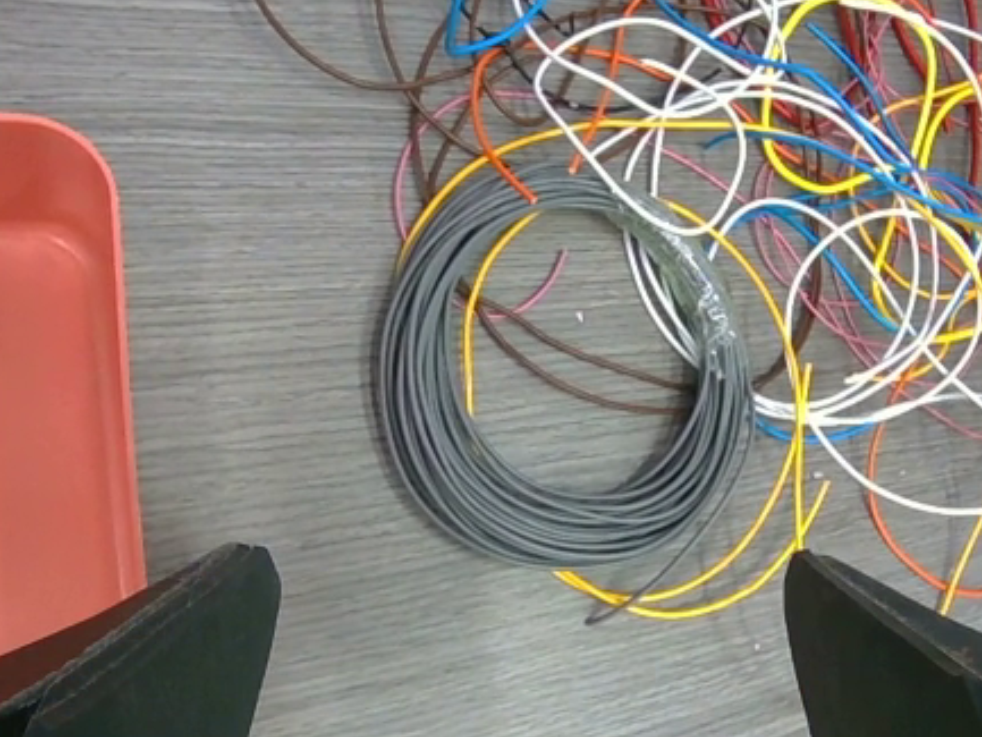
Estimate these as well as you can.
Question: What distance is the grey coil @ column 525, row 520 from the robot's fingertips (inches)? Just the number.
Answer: 4.1

